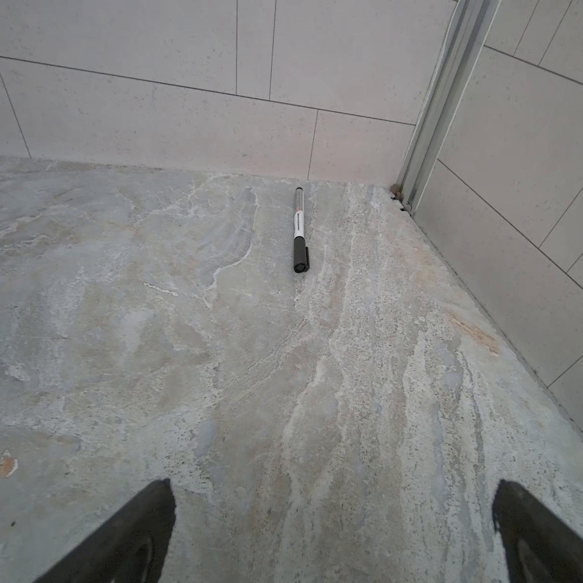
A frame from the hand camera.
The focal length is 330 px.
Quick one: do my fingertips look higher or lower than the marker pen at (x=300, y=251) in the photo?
lower

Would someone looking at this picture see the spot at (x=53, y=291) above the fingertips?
yes

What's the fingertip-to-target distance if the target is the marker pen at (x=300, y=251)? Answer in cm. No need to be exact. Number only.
23

